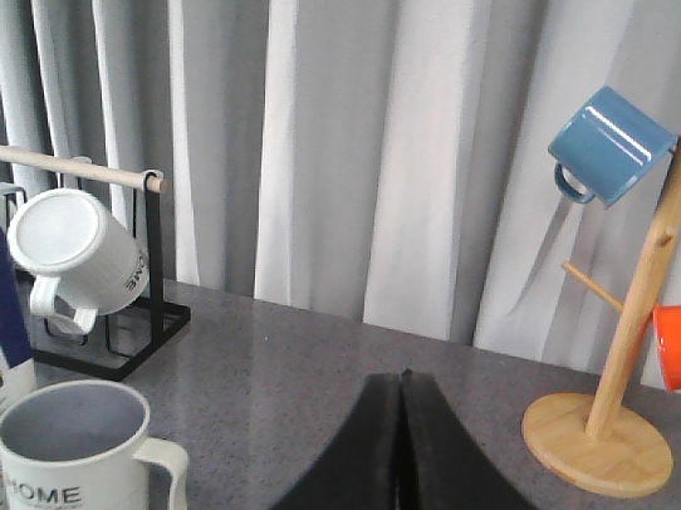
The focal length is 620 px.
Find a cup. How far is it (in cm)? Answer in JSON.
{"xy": [68, 240], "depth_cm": 49.3}
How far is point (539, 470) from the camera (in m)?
0.529
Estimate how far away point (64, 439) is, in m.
0.407
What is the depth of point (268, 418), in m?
0.546
